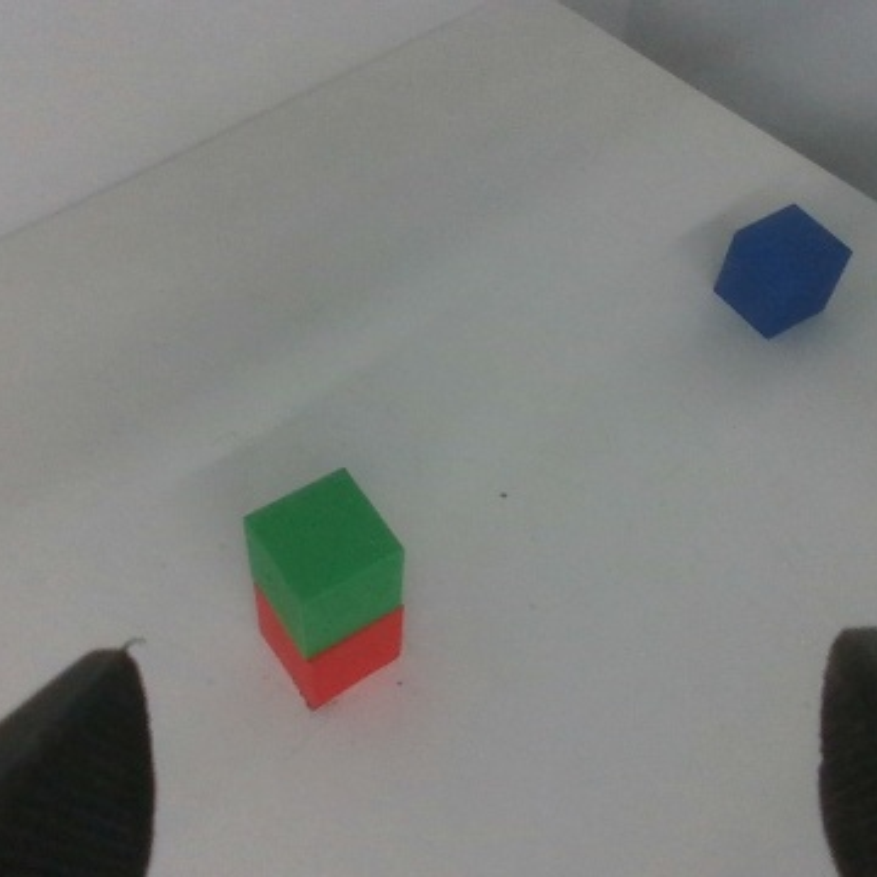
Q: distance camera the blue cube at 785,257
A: Roughly 63.8 centimeters from the viewpoint.
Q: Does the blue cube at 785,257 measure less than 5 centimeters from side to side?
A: No.
